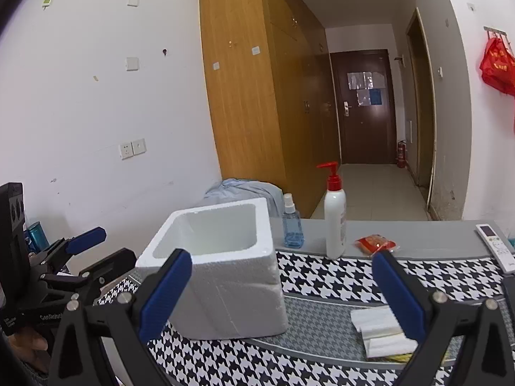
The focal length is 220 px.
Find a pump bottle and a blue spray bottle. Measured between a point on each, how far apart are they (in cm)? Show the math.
Pump bottle: pixel (335, 216), depth ≈ 40.2 cm
Blue spray bottle: pixel (292, 227), depth ≈ 48.8 cm
Gap across the image ≈ 8.4 cm
Depth gap = 48.8 - 40.2 = 8.6 cm
Distance = √(gap across the image² + depth gap²) = √(8.4² + 8.6²) = 12.0 cm
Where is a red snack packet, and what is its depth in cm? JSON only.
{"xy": [376, 244], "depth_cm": 41.9}
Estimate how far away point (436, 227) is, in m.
0.451
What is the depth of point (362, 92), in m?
3.321
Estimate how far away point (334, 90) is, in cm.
349.3
